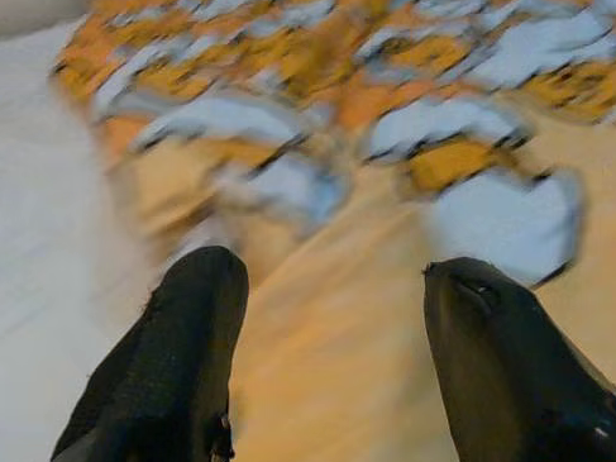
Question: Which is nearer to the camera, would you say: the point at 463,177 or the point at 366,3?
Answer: the point at 463,177

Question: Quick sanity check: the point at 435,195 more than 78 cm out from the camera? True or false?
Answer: false

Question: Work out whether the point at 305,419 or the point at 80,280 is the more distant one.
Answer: the point at 80,280

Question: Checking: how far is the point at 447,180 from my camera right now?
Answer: 38.2 cm

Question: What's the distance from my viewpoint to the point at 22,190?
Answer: 50.2 cm

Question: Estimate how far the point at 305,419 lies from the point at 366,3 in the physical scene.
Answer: 67.6 cm

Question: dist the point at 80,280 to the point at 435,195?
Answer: 26.6 cm

